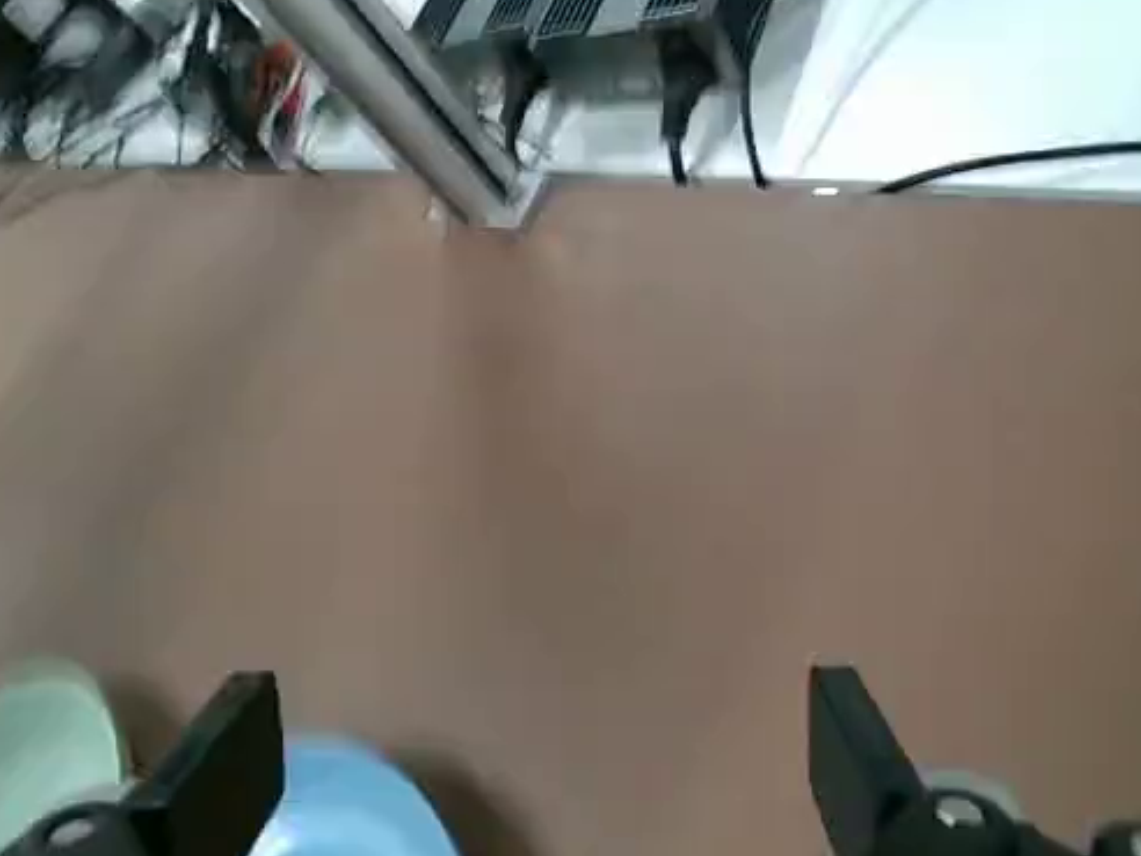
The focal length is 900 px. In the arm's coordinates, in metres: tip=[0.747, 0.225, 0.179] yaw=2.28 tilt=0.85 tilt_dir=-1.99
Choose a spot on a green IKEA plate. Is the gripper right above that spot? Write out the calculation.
Green IKEA plate: at (33, 748)
Spot straight below the gripper: (820, 823)
Offset right in the image: about -0.398 m
Offset up in the image: about 0.061 m
Image right, in the arm's axes = (cos(yaw), sin(yaw)) = (cos(2.28), sin(2.28)) = (-0.651, 0.759)
Image up, in the arm's axes = (-sin(yaw), cos(yaw)) = (-0.759, -0.651)
Move = offset right * image right + offset up * image up = -0.398 * (-0.651, 0.759) + 0.061 * (-0.759, -0.651) = (0.213, -0.342) m
New position = tip + move = (0.747, 0.225) + (0.213, -0.342) = (0.960, -0.117) m
Distance to move = sqrt(0.213^2 + (-0.342)^2) = 0.403 m
Lined up (within 0.02 m)? 0.403 >= 0.02, so no
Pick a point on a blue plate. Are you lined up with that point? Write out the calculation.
Blue plate: at (353, 840)
Spot straight below the gripper: (820, 823)
Offset right in the image: about -0.181 m
Offset up in the image: about 0.005 m
Image right, in the arm's axes = (cos(yaw), sin(yaw)) = (cos(2.28), sin(2.28)) = (-0.651, 0.759)
Image up, in the arm's axes = (-sin(yaw), cos(yaw)) = (-0.759, -0.651)
Move = offset right * image right + offset up * image up = -0.181 * (-0.651, 0.759) + 0.005 * (-0.759, -0.651) = (0.114, -0.141) m
New position = tip + move = (0.747, 0.225) + (0.114, -0.141) = (0.861, 0.084) m
Distance to move = sqrt(0.114^2 + (-0.141)^2) = 0.181 m
Lined up (within 0.02 m)? 0.181 >= 0.02, so no
